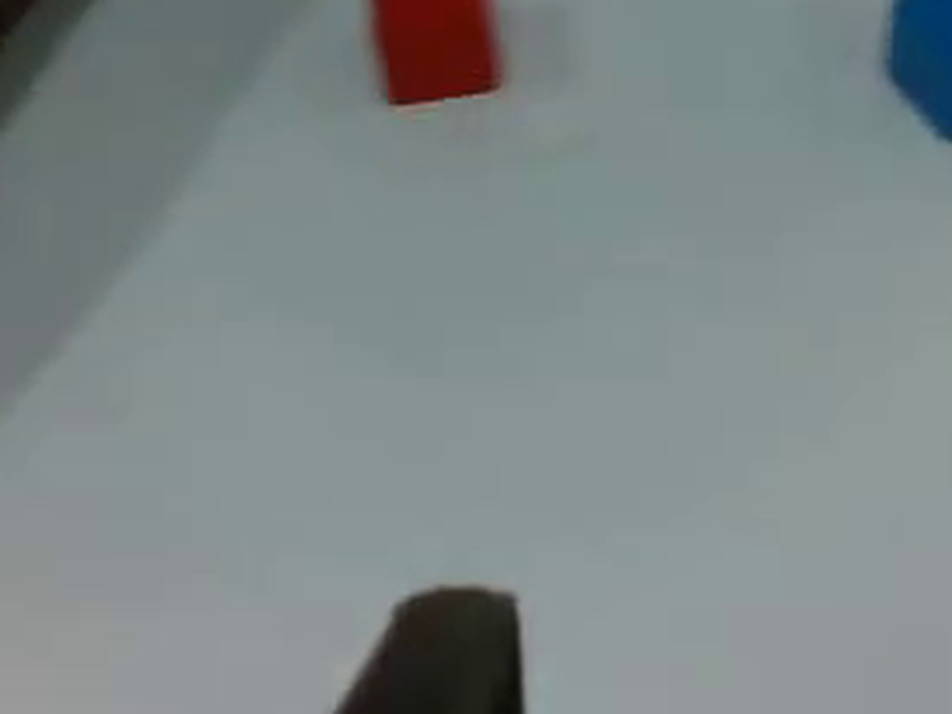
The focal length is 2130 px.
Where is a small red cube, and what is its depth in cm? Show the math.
Pixel: (428, 15)
Edges: (373, 25), (494, 10)
Apparent size = √((494 − 373)² + (25 − 10)²) = 122 px
True size ≈ 2.9 cm
Distance = focal length × true size / apparent size = 2130 × 2.9 / 122 = 50.6 cm
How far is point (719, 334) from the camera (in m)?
0.47
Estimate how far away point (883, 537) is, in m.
0.44
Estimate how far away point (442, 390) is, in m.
0.47
